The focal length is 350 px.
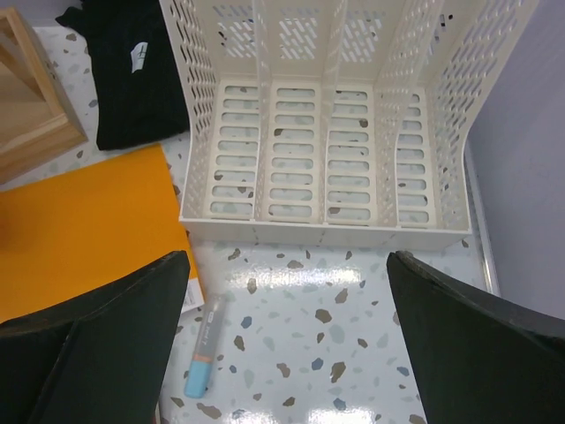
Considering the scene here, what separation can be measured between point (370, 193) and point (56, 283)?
0.420m

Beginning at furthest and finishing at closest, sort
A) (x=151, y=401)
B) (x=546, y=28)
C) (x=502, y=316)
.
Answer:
1. (x=546, y=28)
2. (x=151, y=401)
3. (x=502, y=316)

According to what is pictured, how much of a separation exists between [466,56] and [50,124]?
0.536m

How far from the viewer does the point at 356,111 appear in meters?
0.526

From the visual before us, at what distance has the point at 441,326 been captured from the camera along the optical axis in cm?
9.7

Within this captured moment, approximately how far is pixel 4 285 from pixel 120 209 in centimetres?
16.1

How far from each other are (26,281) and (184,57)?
334mm

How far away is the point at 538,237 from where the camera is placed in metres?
0.419

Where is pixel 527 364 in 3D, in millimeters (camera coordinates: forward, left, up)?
(62, -43, -27)

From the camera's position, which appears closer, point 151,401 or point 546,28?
point 151,401

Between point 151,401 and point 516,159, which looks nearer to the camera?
point 151,401

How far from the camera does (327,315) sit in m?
0.439

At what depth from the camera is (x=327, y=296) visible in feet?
1.464

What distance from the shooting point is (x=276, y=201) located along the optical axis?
480 mm

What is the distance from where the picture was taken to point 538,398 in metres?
0.062

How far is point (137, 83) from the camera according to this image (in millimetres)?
491

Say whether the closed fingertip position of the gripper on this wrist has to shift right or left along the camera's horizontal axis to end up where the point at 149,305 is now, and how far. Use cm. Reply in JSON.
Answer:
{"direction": "left", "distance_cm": 4.3}

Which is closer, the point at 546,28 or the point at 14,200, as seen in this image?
the point at 546,28

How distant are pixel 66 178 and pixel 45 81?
0.137 meters

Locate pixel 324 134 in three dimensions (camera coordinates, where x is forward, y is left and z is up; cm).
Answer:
(49.8, -5.0, 11.8)

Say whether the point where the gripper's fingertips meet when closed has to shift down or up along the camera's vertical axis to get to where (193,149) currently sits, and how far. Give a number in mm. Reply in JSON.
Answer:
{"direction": "up", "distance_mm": 100}

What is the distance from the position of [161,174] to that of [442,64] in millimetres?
420

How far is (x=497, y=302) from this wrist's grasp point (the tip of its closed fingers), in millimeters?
82

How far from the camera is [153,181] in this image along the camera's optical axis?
0.484 meters

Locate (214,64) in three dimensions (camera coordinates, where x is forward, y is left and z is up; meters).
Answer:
(0.491, 0.107, 0.218)

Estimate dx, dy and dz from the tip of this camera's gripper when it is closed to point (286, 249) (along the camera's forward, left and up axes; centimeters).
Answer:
(31.5, 0.3, -2.5)

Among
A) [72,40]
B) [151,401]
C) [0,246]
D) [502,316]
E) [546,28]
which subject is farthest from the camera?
[72,40]
